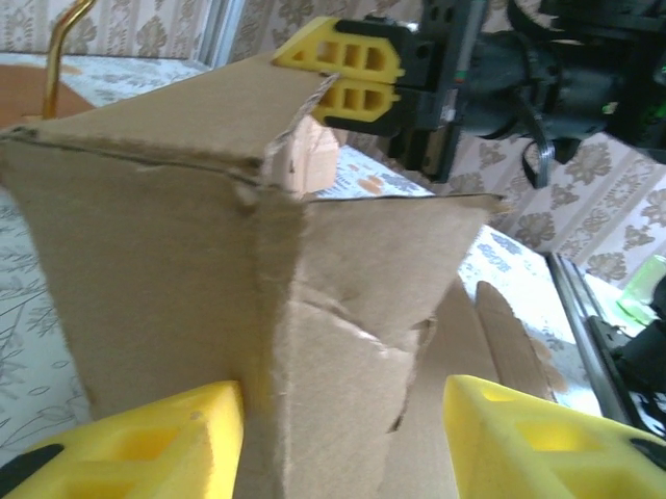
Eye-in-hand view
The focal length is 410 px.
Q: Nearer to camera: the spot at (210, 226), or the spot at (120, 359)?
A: The spot at (210, 226) is closest.
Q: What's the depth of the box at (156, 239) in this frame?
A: Roughly 3.2 inches from the viewpoint.
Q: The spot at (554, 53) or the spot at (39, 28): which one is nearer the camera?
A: Pretty sure it's the spot at (554, 53).
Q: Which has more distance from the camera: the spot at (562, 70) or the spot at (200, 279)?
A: The spot at (562, 70) lies farther out.
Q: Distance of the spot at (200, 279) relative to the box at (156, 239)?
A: I'd say 0.5 inches.
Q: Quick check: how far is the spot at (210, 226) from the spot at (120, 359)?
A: Straight line: 2.1 inches.
